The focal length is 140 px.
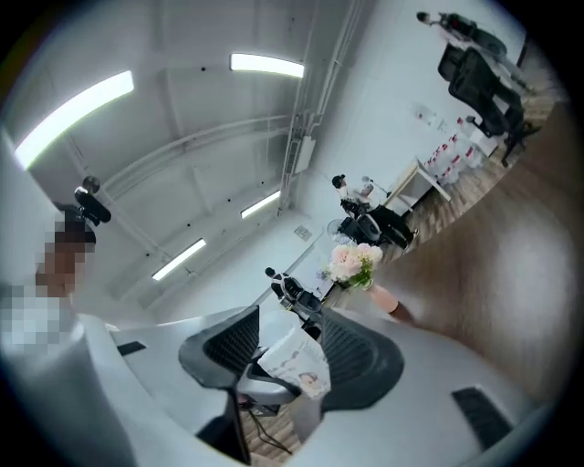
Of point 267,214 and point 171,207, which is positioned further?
point 267,214

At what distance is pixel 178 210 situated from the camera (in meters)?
2.08

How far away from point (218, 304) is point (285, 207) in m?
3.53

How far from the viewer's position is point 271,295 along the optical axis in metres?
3.44

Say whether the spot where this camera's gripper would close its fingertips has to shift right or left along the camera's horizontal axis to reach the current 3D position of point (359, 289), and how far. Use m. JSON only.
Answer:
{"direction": "right", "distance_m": 0.402}

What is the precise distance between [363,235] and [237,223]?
325.1cm

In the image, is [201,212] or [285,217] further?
[285,217]

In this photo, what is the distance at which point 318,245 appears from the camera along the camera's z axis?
4.42 meters

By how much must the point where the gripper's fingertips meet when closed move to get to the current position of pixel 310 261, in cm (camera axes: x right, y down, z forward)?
(56.9, 62.3, 402.7)

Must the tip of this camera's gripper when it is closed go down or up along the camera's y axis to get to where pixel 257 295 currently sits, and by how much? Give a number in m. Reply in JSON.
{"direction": "down", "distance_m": 1.397}

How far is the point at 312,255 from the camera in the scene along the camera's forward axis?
13.892 feet

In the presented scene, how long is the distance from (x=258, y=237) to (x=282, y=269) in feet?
3.97

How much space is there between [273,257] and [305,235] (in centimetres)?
128.7

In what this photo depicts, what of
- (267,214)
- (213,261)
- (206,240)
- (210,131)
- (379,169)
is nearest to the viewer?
(210,131)

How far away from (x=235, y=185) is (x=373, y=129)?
3072 millimetres

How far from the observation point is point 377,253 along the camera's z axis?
318 millimetres

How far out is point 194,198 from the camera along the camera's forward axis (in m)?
2.23

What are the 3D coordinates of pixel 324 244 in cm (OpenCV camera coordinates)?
(106.0, 19.3, 447.0)

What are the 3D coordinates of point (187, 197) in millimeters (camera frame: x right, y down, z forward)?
(-1890, -754, 2093)

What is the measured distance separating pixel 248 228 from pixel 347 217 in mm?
2700

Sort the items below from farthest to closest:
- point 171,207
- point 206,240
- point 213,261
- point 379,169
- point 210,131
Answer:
point 213,261, point 206,240, point 379,169, point 171,207, point 210,131

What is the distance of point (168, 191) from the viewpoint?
68.35 inches

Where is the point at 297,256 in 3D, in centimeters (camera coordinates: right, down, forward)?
(17.1, 52.9, 409.1)

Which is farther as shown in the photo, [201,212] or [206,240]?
[206,240]

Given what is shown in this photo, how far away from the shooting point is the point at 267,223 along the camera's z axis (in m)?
4.43

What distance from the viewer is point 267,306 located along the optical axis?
3.29 meters

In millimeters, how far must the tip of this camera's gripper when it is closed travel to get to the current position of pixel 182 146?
2549
